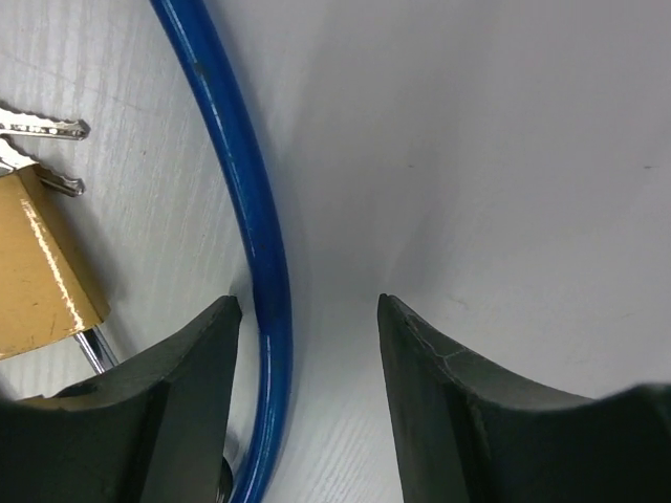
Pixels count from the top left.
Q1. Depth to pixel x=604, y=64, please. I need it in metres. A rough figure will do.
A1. Pixel x=604, y=64 sits about 0.14 m away.

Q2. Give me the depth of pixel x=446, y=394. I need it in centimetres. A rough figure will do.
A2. The camera is 7 cm from pixel x=446, y=394.

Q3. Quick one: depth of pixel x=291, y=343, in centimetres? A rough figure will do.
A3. Looks like 16 cm.

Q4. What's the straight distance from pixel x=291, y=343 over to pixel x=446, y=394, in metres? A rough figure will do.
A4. 0.09 m or so.

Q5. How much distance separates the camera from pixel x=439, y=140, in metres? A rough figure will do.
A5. That's 0.14 m.

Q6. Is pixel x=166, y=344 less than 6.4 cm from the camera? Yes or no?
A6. No.

